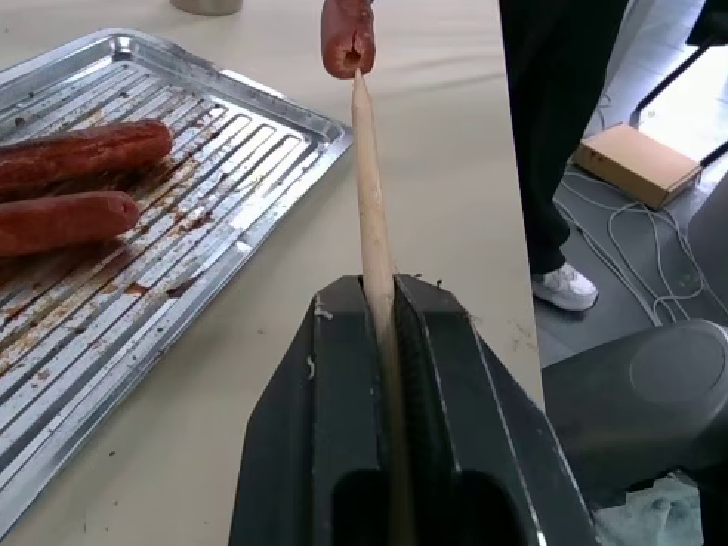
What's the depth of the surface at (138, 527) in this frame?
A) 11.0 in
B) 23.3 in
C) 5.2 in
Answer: C
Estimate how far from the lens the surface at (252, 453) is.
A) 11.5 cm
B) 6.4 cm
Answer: B
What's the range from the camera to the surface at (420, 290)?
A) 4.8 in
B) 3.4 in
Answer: B
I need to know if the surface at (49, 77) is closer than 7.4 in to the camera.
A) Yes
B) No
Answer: B
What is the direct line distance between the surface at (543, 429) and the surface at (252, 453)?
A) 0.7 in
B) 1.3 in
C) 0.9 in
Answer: B
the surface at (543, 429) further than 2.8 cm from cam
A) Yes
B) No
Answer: A
